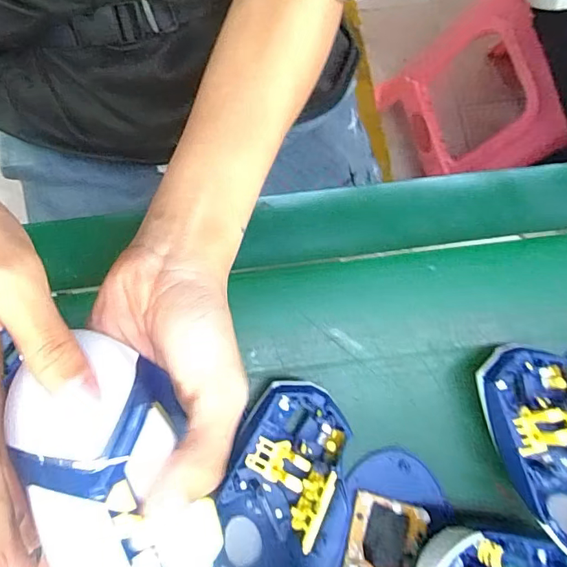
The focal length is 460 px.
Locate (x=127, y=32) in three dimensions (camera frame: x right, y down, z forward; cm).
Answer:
(-11.0, -17.9, 29.9)

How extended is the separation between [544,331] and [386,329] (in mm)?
105

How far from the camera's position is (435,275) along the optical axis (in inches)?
13.76

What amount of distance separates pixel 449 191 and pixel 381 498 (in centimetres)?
21.2

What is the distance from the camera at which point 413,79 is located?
0.978 metres

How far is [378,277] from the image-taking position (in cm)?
34.5

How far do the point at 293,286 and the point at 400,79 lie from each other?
87.4cm

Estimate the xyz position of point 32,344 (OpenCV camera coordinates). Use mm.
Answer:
(-94, 23, 165)

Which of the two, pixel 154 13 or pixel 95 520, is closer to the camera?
pixel 95 520

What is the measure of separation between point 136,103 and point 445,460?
0.329 m

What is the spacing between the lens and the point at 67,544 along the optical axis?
17.8 centimetres

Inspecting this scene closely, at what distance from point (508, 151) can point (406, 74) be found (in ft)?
1.046

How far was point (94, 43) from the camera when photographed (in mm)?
300

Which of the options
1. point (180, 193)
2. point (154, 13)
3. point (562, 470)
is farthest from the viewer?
point (562, 470)

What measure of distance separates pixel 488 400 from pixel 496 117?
96.3cm

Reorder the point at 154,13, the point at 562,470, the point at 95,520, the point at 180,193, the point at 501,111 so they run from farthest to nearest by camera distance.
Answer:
the point at 501,111 > the point at 562,470 > the point at 154,13 > the point at 180,193 > the point at 95,520

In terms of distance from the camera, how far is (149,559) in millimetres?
188

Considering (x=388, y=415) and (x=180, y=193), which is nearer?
(x=180, y=193)

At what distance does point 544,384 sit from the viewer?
1.098ft

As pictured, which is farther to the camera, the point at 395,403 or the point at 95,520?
the point at 395,403

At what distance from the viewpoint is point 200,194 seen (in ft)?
0.780

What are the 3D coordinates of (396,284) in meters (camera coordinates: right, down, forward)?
(0.077, -0.002, 0.346)

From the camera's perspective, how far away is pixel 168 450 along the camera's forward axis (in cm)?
19.4
